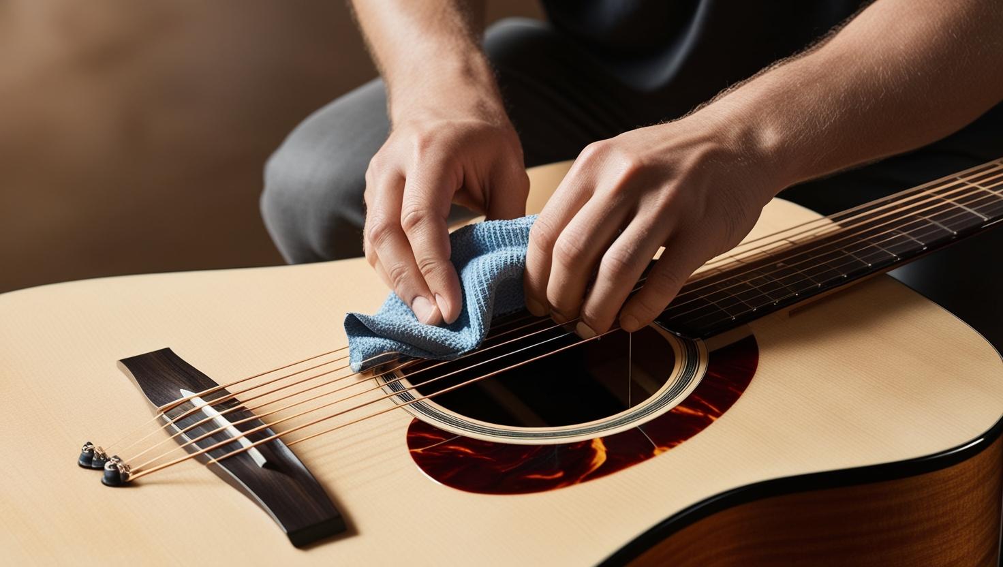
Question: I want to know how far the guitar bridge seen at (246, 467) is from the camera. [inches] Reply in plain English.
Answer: The estimated depth of the guitar bridge seen at (246, 467) from the camera is 26.0 inches.

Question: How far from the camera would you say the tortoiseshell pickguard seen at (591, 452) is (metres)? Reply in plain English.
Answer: The depth of the tortoiseshell pickguard seen at (591, 452) is 0.675 metres.

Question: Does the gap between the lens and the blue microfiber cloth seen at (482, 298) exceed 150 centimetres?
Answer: No.

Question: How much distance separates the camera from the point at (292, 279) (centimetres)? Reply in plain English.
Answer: From the viewpoint of this photo, the point at (292, 279) is 84.7 centimetres away.

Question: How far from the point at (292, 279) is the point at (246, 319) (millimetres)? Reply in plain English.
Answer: Measured point to point, the point at (246, 319) and the point at (292, 279) are 60 millimetres apart.

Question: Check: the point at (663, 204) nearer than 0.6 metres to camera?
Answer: No.

